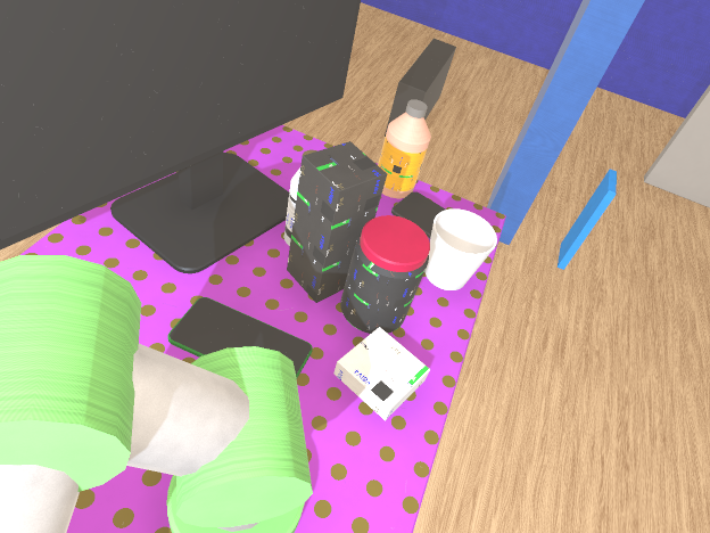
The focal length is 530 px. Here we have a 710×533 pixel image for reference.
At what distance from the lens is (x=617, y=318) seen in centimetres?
215.1

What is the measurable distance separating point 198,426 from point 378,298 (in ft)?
1.036

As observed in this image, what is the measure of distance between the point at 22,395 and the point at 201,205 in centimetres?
54.0

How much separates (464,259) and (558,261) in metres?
1.798

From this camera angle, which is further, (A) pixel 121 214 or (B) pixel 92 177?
(A) pixel 121 214

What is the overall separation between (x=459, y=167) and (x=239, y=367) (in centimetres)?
243.2

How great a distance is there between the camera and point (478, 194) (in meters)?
2.557

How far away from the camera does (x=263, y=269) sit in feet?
2.362

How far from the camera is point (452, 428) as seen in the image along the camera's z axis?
1.673m

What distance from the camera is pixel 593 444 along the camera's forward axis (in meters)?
1.723

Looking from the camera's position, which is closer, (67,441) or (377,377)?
(67,441)

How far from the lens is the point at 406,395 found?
0.608 meters

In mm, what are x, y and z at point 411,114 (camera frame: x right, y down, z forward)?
(85, -226, 788)

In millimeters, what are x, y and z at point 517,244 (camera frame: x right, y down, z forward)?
(732, -101, 2354)

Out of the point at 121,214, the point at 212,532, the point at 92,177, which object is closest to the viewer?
the point at 212,532

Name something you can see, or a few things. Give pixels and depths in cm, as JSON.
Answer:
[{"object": "phone", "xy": [233, 329], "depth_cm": 63.7}, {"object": "monitor", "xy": [123, 98], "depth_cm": 55.4}, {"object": "jar", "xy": [385, 273], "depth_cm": 59.4}, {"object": "box", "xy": [331, 215], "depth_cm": 59.0}]

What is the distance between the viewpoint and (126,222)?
0.719m

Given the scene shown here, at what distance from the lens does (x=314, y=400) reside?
23.69 inches
